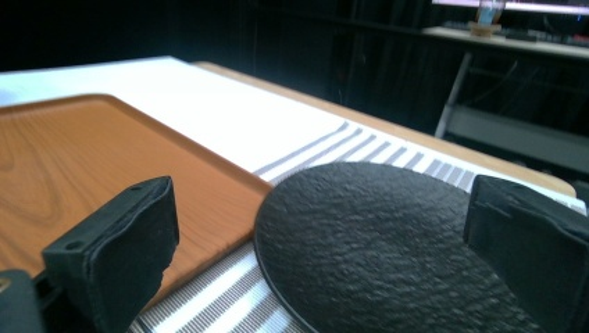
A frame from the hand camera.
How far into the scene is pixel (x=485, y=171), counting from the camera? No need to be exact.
369 mm
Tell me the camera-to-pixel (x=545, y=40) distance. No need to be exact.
1097 mm
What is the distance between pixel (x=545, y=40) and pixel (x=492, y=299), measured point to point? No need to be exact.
1321 mm
